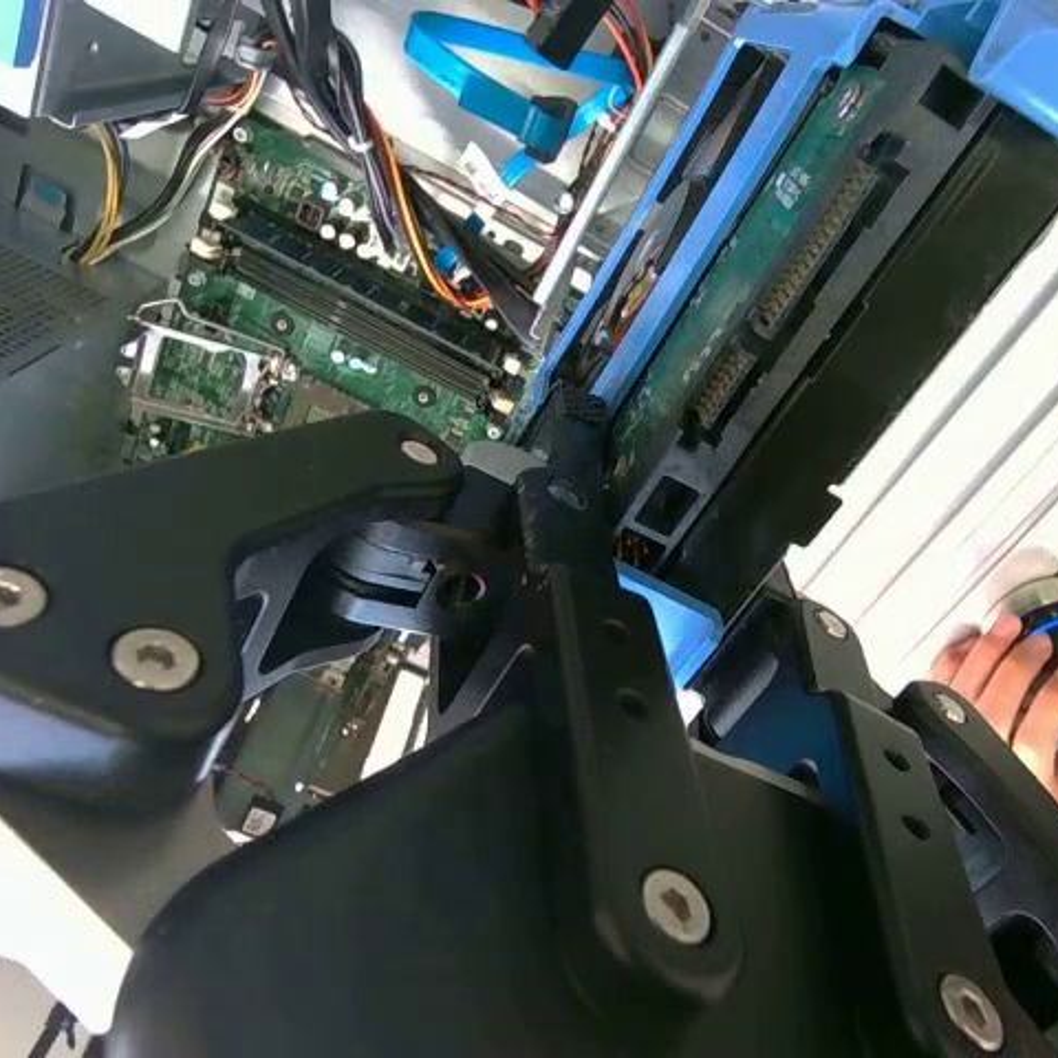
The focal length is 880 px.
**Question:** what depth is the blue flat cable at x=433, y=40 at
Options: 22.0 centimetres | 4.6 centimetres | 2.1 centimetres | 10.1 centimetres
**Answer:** 22.0 centimetres

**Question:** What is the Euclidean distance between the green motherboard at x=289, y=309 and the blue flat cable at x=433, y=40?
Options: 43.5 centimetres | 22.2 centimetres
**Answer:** 22.2 centimetres

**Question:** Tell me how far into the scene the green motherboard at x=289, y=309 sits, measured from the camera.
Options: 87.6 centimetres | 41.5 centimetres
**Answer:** 41.5 centimetres

